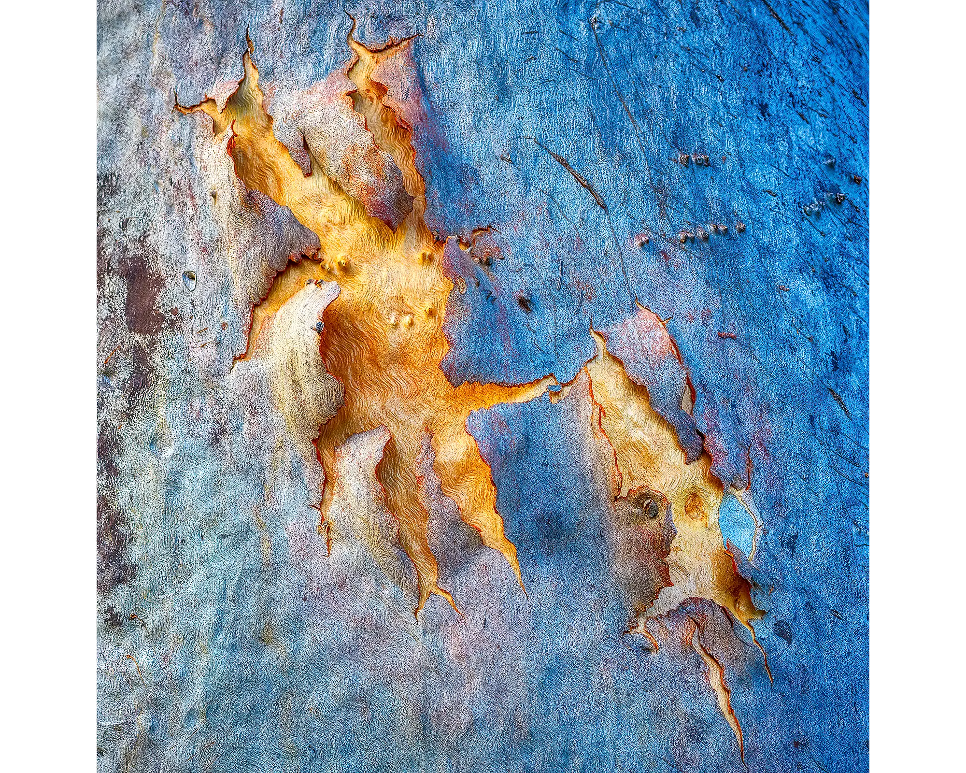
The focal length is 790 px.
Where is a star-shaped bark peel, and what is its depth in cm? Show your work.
Location: (376, 318)
Endpoints: (250, 47), (453, 603)
Apparent size = sqrt((453 - 250)^2 + (603 - 47)^2) = 592 px
Actual size: about 28.7 cm
Depth = focal length * actual size / apparent size = 790 * 28.7 / 592 = 38.3 cm
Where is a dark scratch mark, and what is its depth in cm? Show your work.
Location: (575, 175)
Endpoints: (530, 137), (605, 206)
Apparent size = sqrt((605 - 530)^2 + (206 - 137)^2) = 102 px
Actual size: about 5.0 cm
Depth = focal length * actual size / apparent size = 790 * 5.0 / 102 = 38.7 cm
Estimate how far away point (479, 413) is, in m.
0.38
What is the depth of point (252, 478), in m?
0.38
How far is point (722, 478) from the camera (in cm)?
37.2
